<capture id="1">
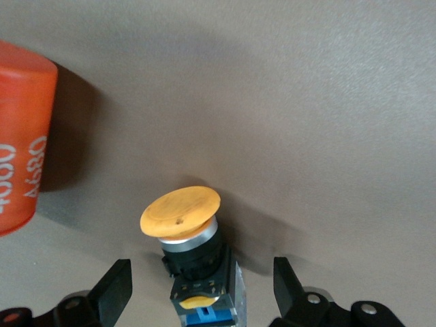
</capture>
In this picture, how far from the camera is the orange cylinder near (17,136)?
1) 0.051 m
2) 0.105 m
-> 2
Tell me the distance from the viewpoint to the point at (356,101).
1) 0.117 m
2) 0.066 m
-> 1
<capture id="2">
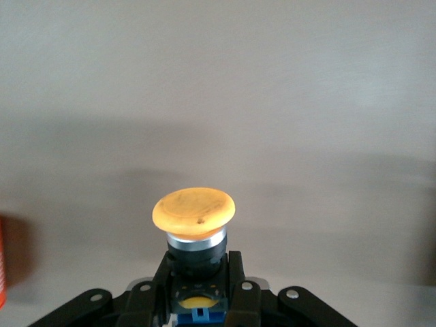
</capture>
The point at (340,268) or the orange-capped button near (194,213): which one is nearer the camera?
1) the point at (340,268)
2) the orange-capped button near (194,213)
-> 2
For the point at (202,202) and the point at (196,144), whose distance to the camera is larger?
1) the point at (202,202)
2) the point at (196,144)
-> 2
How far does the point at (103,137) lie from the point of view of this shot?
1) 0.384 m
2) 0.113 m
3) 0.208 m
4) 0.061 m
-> 3
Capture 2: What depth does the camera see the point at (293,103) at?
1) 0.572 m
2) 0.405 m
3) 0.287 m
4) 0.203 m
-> 4
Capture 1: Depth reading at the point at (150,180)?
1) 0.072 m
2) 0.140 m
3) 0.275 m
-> 2
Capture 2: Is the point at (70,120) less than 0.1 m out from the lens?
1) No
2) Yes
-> 1
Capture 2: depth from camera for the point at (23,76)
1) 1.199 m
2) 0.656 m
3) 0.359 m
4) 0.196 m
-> 4
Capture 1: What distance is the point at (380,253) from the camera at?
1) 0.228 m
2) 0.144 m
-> 2
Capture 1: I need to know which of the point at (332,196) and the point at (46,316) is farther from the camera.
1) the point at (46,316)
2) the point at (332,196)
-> 2
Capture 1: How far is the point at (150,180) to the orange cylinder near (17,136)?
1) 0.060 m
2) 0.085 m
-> 1
